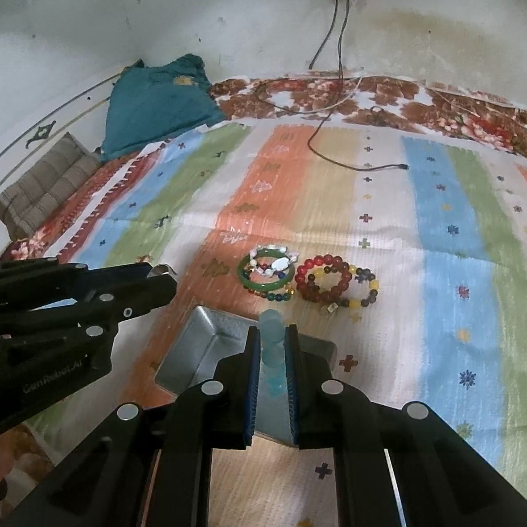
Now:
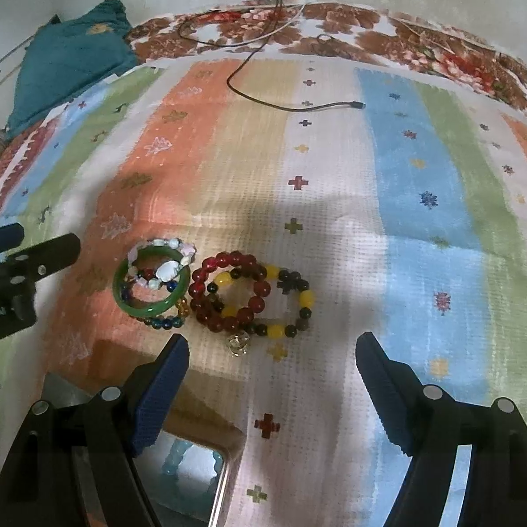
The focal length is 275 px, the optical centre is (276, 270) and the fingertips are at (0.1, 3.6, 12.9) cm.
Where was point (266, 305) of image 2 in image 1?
[349, 286]
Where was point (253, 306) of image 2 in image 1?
[341, 286]
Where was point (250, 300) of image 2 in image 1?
[339, 283]
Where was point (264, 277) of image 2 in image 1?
[347, 270]
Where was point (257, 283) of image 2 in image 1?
[342, 275]
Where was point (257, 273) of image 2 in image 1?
[342, 269]
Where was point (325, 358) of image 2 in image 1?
[386, 321]
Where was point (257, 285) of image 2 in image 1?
[343, 275]
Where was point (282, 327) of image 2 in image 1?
[359, 301]
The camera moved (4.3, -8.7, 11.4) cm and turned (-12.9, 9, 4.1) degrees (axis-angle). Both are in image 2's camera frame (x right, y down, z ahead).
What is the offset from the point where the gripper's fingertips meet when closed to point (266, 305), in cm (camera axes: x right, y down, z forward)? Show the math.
In image 1: (349, 286)
Lens distortion: small
With the camera's turn undone = (349, 286) rotated by (12.9, -9, -4.1) degrees = (304, 220)
Shift in y = 220 − 305 = -85 px
Pixels from centre = 220 − 270 = -50 px
Depth = (focal length × move down − pixels from centre × move ahead) / shift = (275 × (-8.7) − (-50) × 11.4) / (-85) = (-2392.5 − (-570)) / (-85) = -1822.5 / (-85) = 21.4 cm
Right of the camera = (x − centre x) × depth / focal length = (266 − 276) × 21.4 / 275 = -0.8 cm
Down from the camera = (y − centre y) × depth / focal length = (305 − 270) × 21.4 / 275 = 2.7 cm
From the fingertips = (right, down, depth) − fingertips = (-0.8, 2.7, 21.4) − (0.1, 3.6, 12.9) = (-0.9, -0.9, 8.5) cm
Between the fingers? no
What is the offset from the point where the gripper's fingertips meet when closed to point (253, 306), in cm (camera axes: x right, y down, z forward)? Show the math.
In image 1: (341, 286)
Lens distortion: small
With the camera's turn undone = (341, 286) rotated by (12.9, -9, -4.1) degrees = (296, 221)
Shift in y = 221 − 306 = -85 px
Pixels from centre = 221 − 270 = -49 px
Depth = (focal length × move down − pixels from centre × move ahead) / shift = (275 × (-8.7) − (-49) × 11.4) / (-85) = (-2392.5 − (-558.6)) / (-85) = -1833.9 / (-85) = 21.6 cm
Right of the camera = (x − centre x) × depth / focal length = (253 − 276) × 21.6 / 275 = -1.8 cm
Down from the camera = (y − centre y) × depth / focal length = (306 − 270) × 21.6 / 275 = 2.8 cm
From the fingertips = (right, down, depth) − fingertips = (-1.8, 2.8, 21.6) − (0.1, 3.6, 12.9) = (-1.9, -0.8, 8.7) cm
Between the fingers? no
